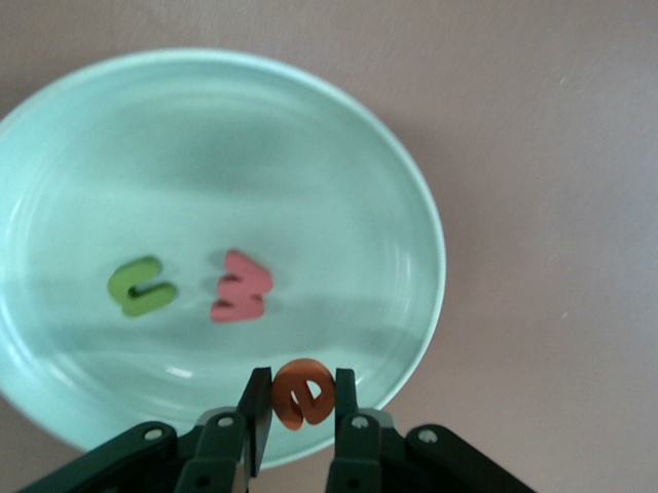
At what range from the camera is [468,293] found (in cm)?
21.8

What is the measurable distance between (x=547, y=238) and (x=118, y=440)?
0.212 meters

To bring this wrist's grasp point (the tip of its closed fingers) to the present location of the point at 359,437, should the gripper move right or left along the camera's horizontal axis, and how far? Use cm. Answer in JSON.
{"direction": "right", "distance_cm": 1.9}

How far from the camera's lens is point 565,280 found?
22.6 centimetres

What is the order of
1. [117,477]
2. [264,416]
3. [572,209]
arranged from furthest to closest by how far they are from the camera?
1. [572,209]
2. [264,416]
3. [117,477]

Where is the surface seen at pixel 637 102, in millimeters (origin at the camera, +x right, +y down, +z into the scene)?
(149, -71, 192)

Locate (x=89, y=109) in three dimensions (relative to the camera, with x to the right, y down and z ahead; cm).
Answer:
(-8.6, -4.9, 13.9)

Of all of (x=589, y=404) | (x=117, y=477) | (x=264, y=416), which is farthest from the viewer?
(x=589, y=404)

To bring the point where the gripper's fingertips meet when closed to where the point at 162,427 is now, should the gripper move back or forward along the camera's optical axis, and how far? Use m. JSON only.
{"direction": "back", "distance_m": 0.050}

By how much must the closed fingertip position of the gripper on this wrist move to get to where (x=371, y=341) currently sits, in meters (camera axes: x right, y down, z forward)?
(0.031, -0.012, 0.041)

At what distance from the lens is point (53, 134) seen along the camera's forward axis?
140mm

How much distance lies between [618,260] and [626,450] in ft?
0.554

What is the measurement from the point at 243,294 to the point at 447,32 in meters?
0.146

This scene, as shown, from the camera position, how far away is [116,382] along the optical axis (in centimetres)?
19.2

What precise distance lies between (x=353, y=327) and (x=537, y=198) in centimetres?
11.5

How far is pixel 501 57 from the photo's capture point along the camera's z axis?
0.174m

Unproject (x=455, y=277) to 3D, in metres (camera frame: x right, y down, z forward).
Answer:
(0.067, 0.016, 0.213)

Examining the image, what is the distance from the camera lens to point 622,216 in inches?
8.48

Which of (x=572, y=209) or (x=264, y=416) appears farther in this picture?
(x=572, y=209)

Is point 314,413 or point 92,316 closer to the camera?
point 314,413

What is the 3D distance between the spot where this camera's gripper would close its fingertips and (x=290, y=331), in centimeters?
4.3

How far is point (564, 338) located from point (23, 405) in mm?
286

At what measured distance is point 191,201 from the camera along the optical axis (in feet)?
0.561

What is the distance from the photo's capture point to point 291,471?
0.814 ft

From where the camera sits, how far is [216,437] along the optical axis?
0.364ft

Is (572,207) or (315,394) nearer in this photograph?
(315,394)
